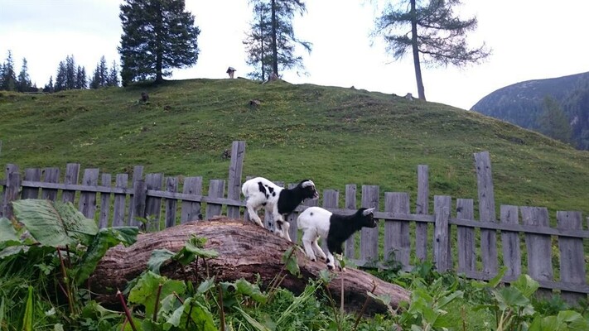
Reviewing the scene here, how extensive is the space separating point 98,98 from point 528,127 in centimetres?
5592

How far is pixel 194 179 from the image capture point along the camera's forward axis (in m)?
7.61

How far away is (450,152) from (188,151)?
10.9 metres

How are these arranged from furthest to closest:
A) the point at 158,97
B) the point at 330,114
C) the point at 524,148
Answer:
the point at 158,97 → the point at 330,114 → the point at 524,148

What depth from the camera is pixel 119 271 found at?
264 cm

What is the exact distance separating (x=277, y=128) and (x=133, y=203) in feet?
43.2

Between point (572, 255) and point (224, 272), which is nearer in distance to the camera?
point (224, 272)

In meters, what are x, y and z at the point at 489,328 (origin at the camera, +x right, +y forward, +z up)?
(1.05, 2.23, -0.88)

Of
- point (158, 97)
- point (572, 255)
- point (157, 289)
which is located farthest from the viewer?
point (158, 97)

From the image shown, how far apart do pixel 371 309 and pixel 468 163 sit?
13684mm

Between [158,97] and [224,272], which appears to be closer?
[224,272]

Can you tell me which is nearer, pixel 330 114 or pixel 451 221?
pixel 451 221

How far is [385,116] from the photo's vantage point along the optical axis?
22.6m

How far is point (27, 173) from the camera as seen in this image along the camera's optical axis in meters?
9.03

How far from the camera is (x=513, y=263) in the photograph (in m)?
6.12

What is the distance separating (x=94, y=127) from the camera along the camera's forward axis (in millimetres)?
23766

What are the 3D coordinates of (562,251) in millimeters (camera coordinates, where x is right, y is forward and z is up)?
(3843, 5914, -1240)

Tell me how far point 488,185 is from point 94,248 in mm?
6141

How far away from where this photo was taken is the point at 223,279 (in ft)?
9.35

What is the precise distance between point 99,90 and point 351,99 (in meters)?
24.0

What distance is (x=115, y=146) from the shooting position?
63.3ft

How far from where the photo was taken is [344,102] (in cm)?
2533

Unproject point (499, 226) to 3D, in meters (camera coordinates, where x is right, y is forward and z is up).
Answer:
(3.08, 6.19, -0.91)
